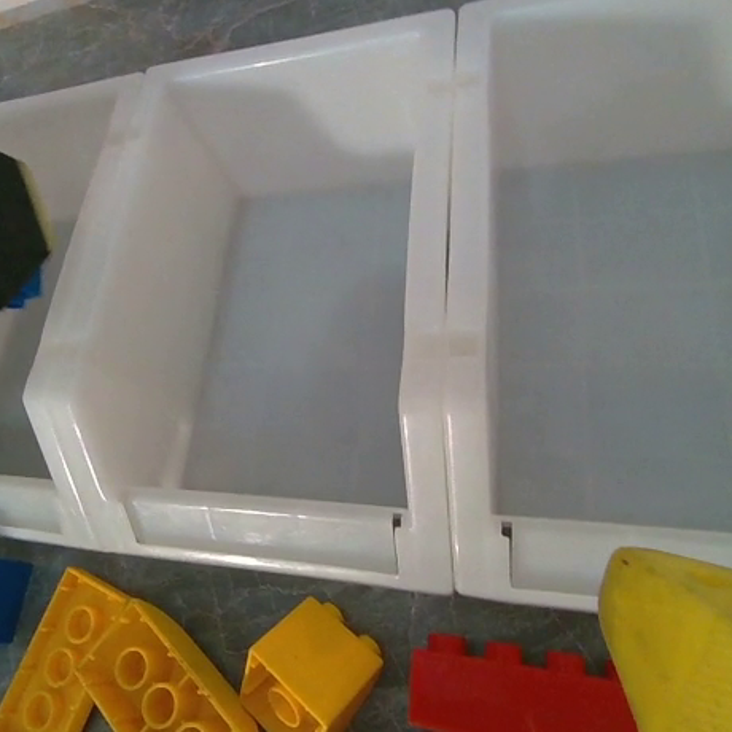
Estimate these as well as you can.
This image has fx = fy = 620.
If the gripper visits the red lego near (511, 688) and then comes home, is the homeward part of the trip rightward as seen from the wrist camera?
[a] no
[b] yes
a
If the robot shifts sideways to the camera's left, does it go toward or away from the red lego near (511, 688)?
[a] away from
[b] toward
a
